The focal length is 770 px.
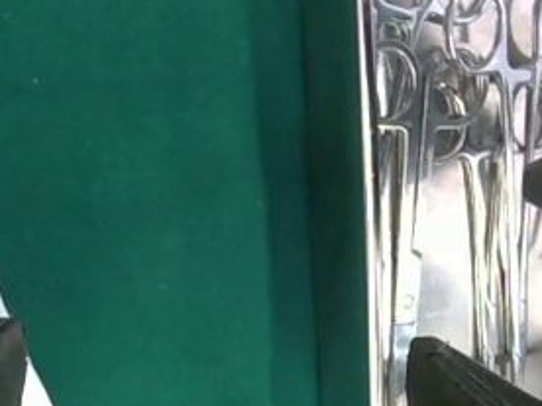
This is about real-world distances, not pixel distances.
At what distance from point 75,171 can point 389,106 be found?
10.8cm

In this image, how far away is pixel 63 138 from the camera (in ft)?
0.707

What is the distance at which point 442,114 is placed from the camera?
10.77 inches

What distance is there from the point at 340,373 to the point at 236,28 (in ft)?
0.371

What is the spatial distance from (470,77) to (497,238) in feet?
0.200

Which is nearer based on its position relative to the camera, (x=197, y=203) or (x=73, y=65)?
(x=73, y=65)

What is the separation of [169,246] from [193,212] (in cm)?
1.3

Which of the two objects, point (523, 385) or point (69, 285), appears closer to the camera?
point (69, 285)

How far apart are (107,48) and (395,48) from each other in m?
0.098

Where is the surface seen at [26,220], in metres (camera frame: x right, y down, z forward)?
(-0.069, 0.005, 0.213)

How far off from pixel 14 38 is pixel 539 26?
0.186 m

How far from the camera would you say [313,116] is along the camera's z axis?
0.245 meters

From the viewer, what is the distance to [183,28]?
228mm

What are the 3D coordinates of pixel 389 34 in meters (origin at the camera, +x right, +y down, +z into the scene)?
(0.039, -0.055, 0.260)

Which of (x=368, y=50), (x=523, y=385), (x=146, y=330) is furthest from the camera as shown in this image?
(x=523, y=385)

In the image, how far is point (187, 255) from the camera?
9.29 inches

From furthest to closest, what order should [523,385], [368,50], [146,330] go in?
[523,385] > [146,330] > [368,50]

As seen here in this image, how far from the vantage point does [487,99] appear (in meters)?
0.281

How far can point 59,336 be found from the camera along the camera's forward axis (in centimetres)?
22.0

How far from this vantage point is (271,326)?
25.2 centimetres

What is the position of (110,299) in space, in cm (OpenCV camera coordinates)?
(-4.8, 2.9, 22.6)

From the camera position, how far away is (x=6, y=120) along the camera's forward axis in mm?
208
